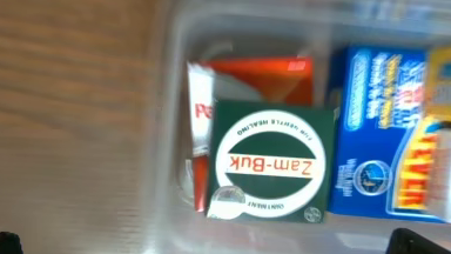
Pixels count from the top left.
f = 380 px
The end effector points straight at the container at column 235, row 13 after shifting 2.7 centimetres to the right and 2.1 centimetres up.
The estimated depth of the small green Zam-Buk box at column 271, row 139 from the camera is 20.5 centimetres.
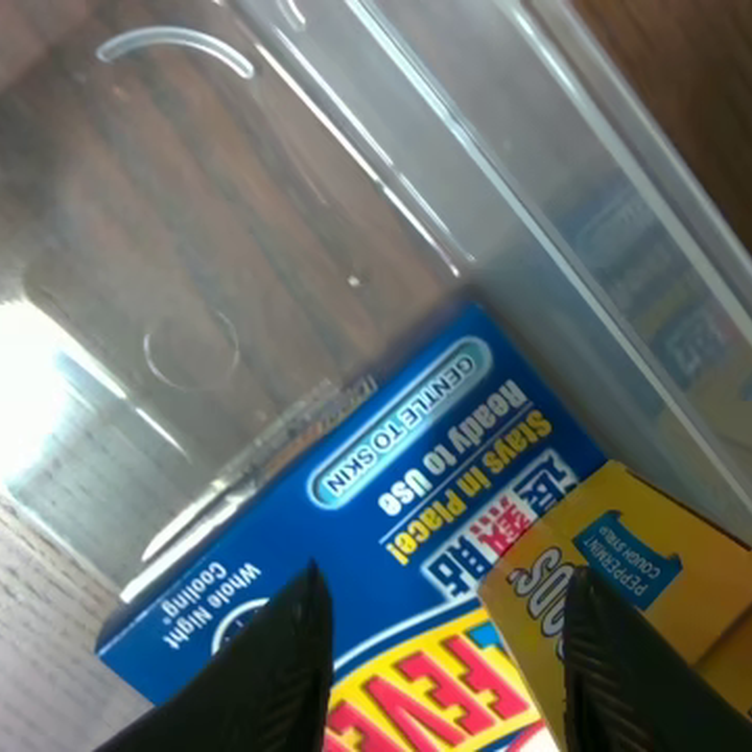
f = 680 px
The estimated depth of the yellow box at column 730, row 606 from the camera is 10.0 centimetres.
